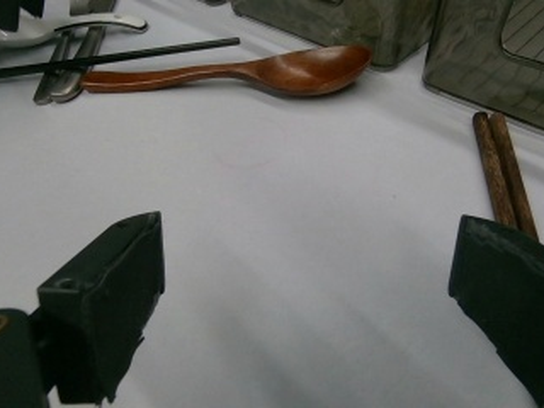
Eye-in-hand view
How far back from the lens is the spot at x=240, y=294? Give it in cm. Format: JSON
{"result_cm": 13.8}

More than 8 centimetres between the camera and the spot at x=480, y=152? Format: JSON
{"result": true}

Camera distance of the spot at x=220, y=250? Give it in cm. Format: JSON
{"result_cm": 15.1}

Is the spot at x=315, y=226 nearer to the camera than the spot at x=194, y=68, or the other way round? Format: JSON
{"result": "spot at x=315, y=226"}

